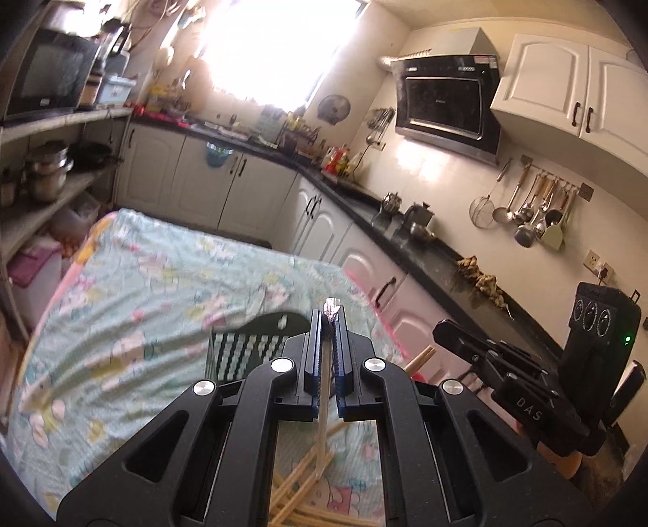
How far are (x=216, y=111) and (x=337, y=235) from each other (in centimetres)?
155.6

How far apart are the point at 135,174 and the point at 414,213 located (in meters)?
1.759

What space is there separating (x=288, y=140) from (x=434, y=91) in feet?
4.113

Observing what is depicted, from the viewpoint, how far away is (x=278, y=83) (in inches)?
70.45

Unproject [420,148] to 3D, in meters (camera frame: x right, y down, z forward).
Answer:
(0.665, -0.749, 1.505)

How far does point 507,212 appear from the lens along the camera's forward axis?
3.081 ft

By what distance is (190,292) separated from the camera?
0.445m

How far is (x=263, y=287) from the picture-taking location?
573mm

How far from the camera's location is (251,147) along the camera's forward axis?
1.524 metres

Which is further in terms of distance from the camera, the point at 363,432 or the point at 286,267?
the point at 286,267

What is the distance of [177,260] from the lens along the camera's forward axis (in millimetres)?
501

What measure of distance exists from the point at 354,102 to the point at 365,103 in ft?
0.369

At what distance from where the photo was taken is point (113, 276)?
13.99 inches

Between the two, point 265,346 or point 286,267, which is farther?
point 286,267

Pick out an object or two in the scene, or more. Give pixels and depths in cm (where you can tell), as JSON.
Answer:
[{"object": "dark slatted basket", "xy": [243, 349], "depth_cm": 29.3}, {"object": "single chopstick", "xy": [323, 410]}]

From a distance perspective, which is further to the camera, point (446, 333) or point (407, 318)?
point (407, 318)

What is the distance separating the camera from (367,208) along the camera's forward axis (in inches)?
50.40

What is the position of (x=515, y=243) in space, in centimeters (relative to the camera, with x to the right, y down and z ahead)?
(88.5, -6.9, 90.2)
